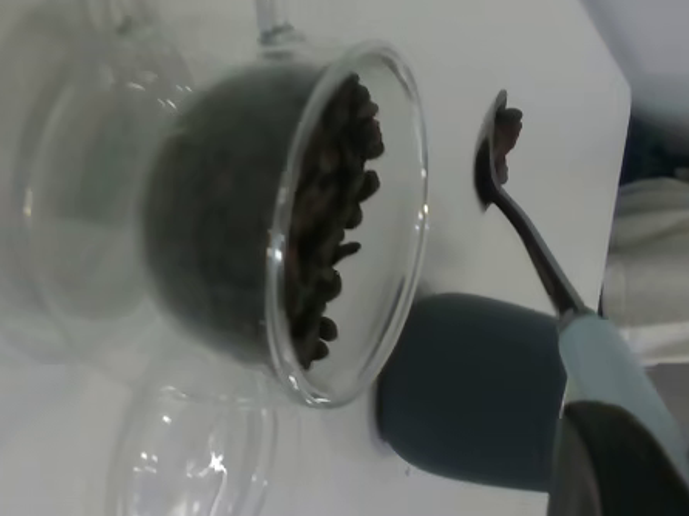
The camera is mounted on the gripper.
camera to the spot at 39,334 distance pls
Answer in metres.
Roughly 0.25 metres
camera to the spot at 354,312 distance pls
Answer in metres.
Roughly 0.26 metres
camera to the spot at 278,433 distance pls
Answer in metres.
Roughly 0.39 metres
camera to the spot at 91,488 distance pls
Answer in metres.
Roughly 0.29 metres
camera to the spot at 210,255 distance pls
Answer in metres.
Roughly 0.21 metres
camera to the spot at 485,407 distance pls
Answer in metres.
Roughly 0.43 metres
